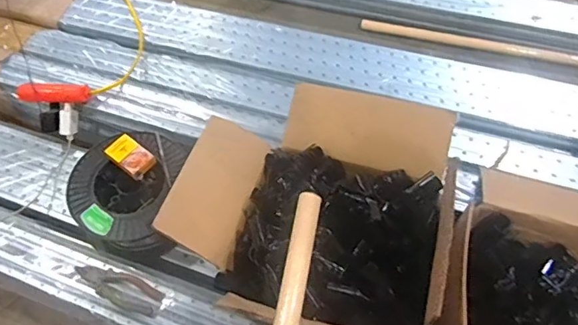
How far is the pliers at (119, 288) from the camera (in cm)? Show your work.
Edge pixels: (74, 268), (161, 307)
Physical size parallel to the image plane ≈ 16.9 cm
Apparent size = √((161 − 74)² + (307 − 268)²) = 95 px
Focal length ≈ 500 px
Distance = focal length × physical size ÷ apparent size = 500 × 16.9 ÷ 95 = 88.9 cm
